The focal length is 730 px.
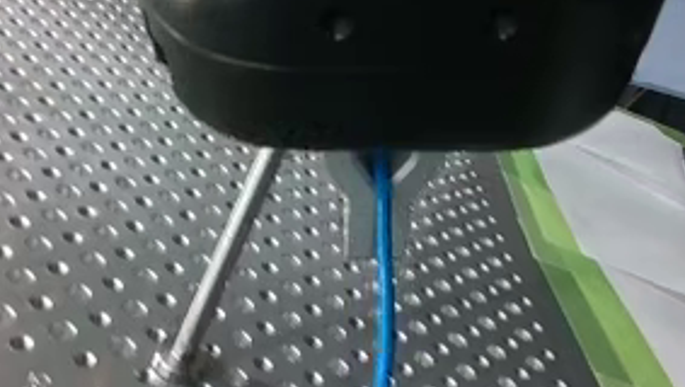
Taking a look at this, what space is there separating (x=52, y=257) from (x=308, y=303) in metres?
0.103

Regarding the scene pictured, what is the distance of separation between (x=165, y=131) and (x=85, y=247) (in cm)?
11.5

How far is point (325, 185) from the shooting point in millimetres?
406

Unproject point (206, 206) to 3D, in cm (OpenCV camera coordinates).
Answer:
(-6.3, 0.6, 33.9)

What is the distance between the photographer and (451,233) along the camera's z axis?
41.7 centimetres

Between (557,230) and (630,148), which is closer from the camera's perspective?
(557,230)

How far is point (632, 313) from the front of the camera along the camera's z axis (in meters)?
0.427

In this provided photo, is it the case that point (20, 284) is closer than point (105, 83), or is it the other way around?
point (20, 284)

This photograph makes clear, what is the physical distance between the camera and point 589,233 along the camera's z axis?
0.508m

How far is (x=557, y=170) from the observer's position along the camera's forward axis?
23.41 inches

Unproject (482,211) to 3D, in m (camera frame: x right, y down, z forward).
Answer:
(0.087, 0.011, 0.460)

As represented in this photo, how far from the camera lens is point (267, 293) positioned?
0.995ft

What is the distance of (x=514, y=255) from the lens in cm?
42.6

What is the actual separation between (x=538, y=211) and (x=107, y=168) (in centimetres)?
28.9

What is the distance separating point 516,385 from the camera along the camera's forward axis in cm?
32.0

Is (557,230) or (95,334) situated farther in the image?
(557,230)

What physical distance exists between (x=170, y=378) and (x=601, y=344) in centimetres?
23.5

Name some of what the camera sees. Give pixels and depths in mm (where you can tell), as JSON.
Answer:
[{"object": "upright post", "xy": [219, 262], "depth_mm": 227}, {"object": "blue cable", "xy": [386, 313]}]
